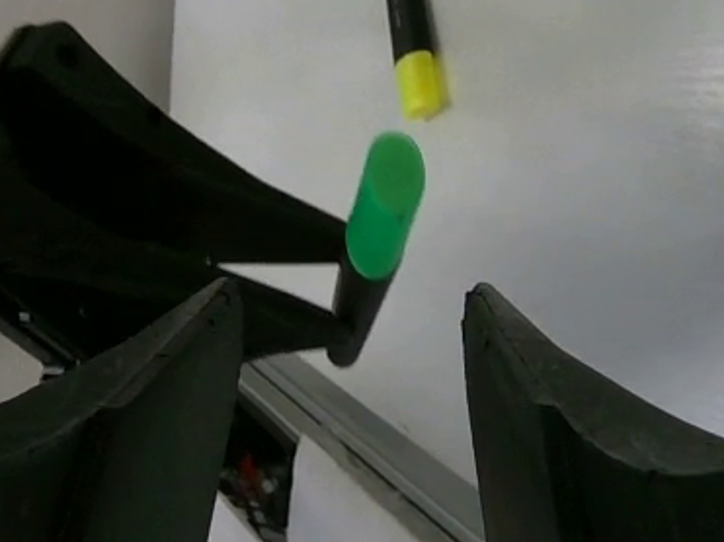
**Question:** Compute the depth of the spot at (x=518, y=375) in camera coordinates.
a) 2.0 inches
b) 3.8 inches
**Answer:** b)

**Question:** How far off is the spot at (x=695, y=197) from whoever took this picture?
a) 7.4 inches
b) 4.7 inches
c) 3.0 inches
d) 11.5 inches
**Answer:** d)

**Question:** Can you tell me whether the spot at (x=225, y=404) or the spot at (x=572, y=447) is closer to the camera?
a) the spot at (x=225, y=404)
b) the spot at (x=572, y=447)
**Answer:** b)

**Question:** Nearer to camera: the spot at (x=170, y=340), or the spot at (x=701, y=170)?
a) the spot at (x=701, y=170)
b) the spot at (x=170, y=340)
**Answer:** b)

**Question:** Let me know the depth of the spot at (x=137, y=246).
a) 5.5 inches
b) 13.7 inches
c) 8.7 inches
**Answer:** c)

